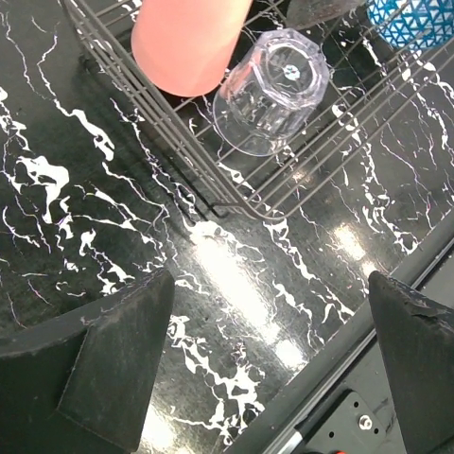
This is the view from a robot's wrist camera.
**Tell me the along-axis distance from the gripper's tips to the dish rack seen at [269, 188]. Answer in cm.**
20.5

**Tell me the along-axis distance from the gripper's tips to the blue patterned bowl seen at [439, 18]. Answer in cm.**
36.9

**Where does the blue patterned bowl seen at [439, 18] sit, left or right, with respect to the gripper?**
right

